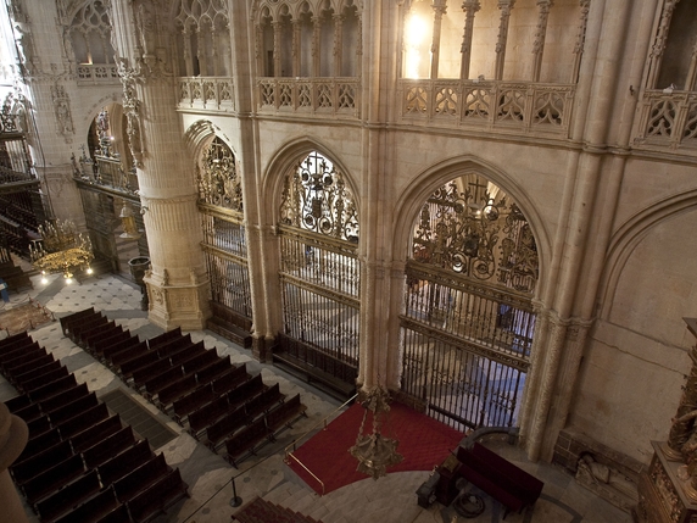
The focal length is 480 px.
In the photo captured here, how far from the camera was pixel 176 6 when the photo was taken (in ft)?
43.7

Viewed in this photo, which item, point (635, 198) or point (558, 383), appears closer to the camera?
point (635, 198)

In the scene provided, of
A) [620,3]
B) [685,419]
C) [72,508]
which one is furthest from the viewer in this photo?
[72,508]

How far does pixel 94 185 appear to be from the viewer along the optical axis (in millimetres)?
19878

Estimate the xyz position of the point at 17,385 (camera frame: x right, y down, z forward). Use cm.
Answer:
(-875, 329, 1297)

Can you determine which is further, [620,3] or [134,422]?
[134,422]

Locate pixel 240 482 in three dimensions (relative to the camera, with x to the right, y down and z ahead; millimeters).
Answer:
(-2286, 4685, 10279)

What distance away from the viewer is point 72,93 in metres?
20.5

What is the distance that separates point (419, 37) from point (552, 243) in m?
5.53

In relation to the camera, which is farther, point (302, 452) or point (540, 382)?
point (302, 452)

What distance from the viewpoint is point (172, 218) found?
15.0 metres

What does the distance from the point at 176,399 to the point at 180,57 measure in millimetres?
9492

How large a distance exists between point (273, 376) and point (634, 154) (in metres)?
10.6

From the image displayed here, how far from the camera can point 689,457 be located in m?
4.93

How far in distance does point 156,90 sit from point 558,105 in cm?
1095

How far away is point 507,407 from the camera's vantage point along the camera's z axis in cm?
1024

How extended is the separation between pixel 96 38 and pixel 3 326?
12.6 m

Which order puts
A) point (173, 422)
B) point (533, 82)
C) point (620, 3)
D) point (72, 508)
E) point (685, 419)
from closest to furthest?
1. point (685, 419)
2. point (620, 3)
3. point (533, 82)
4. point (72, 508)
5. point (173, 422)

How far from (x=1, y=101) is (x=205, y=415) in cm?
1991

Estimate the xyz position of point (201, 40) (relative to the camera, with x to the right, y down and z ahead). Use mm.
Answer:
(-3982, -5989, 13172)

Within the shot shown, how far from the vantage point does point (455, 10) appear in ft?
33.6

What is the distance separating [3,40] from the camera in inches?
804

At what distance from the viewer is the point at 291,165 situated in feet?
40.2
